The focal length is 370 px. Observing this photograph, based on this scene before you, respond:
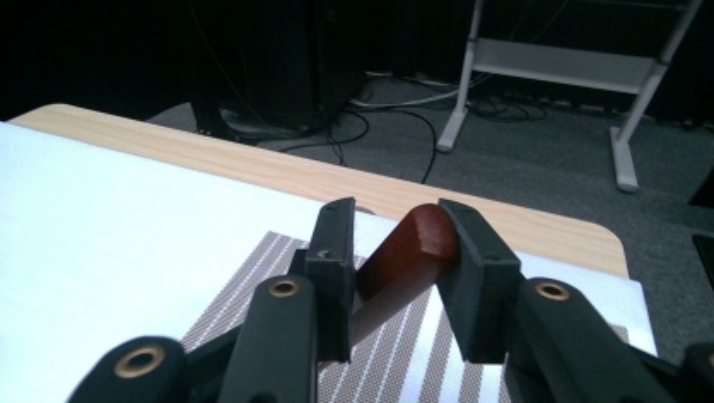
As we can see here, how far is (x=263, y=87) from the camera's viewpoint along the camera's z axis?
1574mm

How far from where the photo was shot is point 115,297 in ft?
0.93

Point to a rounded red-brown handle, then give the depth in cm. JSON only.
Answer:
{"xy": [407, 250], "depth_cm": 9.0}

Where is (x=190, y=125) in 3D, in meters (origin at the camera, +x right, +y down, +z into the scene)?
(-0.699, -0.319, 1.555)

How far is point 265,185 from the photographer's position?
1.381ft

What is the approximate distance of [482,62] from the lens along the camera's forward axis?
177.7 cm

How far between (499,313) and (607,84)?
6.544 ft

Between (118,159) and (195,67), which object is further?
(195,67)

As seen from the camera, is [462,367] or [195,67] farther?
[195,67]

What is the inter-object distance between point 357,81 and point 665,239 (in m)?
1.52

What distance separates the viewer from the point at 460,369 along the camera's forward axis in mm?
239

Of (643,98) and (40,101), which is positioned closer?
(40,101)

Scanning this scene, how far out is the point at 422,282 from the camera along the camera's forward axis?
9.0 cm

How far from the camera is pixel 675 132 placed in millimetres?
1883

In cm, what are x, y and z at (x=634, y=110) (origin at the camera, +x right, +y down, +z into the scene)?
(124.9, -41.0, 165.2)

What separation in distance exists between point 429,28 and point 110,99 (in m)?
1.62

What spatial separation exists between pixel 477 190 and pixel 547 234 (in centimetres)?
119.9

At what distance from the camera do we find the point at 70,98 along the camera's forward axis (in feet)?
3.86
